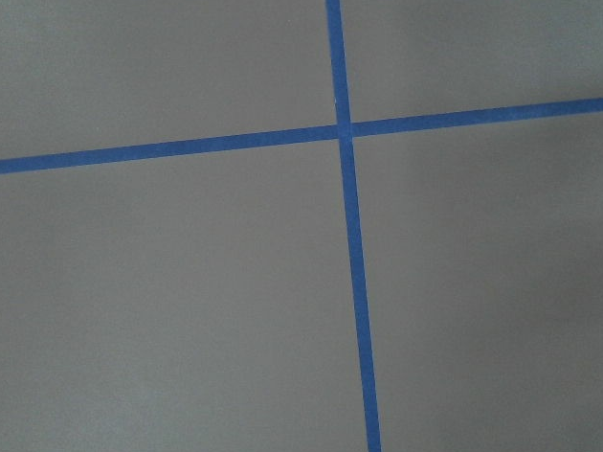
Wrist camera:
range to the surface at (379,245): 32 centimetres
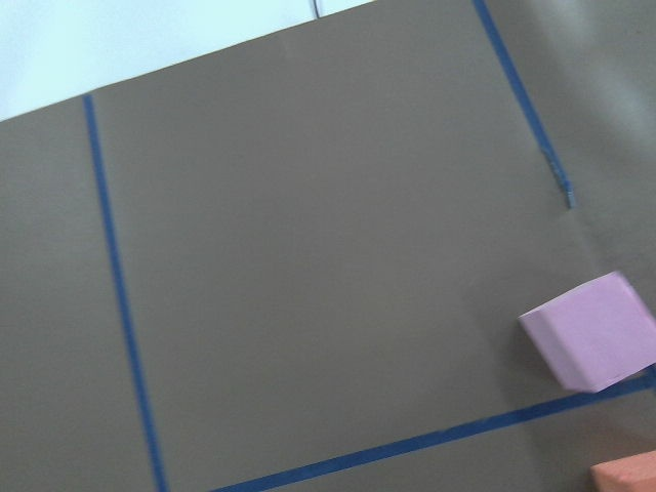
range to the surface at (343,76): 44 centimetres
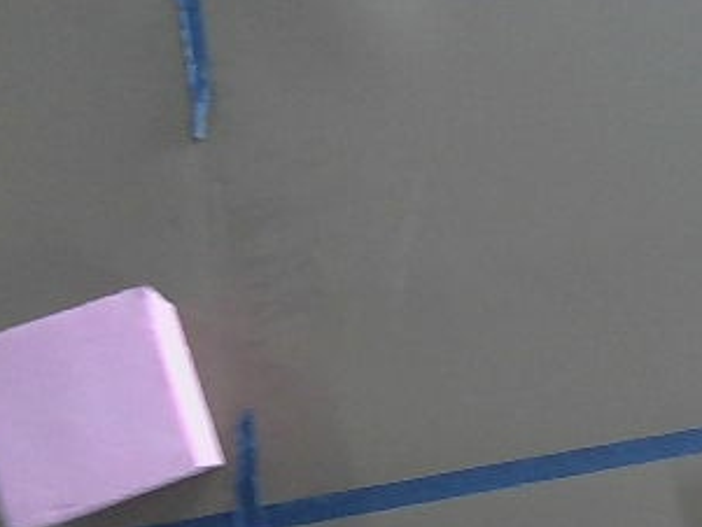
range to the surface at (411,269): 42 centimetres
